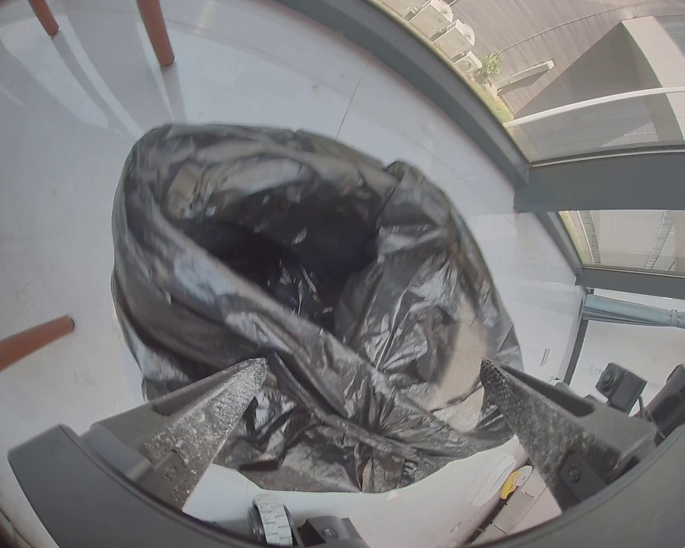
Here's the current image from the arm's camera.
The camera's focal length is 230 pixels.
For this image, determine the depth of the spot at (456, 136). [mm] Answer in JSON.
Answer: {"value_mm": 474}
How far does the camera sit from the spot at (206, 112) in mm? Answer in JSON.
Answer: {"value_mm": 260}
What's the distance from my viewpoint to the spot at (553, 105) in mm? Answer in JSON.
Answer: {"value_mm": 327}
